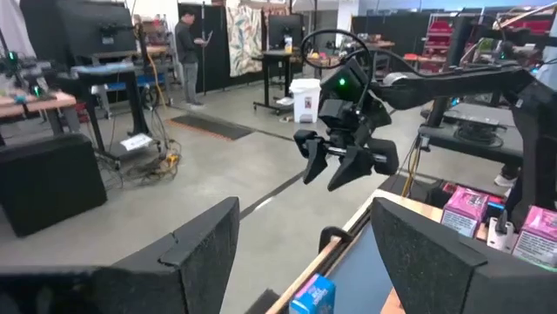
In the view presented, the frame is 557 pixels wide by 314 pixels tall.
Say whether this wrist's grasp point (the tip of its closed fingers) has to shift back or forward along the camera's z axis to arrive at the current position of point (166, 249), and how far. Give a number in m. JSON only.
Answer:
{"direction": "back", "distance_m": 0.044}

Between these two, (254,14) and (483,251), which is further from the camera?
(254,14)

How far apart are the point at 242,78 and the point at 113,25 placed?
3857 mm

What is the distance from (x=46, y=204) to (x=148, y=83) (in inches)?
103.87

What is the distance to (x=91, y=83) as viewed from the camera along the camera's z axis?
108.45 inches

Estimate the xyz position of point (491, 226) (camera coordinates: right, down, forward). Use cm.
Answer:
(55.4, 17.5, 73.4)

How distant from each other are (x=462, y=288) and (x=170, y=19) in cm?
581.8

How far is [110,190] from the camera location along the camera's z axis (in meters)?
2.60

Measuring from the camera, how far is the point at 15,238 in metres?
2.05

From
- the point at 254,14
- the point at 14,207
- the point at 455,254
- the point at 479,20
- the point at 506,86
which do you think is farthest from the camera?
the point at 254,14

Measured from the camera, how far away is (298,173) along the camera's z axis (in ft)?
9.43

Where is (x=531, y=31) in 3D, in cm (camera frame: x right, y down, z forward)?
(86.2, -43.9, 96.1)

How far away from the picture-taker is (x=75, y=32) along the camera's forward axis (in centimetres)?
244.3

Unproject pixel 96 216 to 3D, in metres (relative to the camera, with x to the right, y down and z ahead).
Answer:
(-1.491, 0.458, 2.251)

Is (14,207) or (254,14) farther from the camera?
(254,14)

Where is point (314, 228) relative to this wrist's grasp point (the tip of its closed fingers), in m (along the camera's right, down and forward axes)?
(0.238, 0.491, 1.972)

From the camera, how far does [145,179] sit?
109.06 inches

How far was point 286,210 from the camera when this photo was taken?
2291 millimetres

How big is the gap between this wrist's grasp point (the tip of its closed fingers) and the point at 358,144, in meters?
0.36

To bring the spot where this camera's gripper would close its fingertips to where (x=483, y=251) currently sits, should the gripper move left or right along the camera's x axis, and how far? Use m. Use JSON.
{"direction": "right", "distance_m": 0.036}

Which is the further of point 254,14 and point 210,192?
point 254,14

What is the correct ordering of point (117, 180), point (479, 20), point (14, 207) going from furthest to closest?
point (117, 180) → point (14, 207) → point (479, 20)

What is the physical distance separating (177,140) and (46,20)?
1700 mm

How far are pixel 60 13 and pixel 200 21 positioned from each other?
10.213 feet

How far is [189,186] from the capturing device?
8.669 ft

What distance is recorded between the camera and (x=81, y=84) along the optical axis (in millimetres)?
2690

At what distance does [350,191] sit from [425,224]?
8.394ft
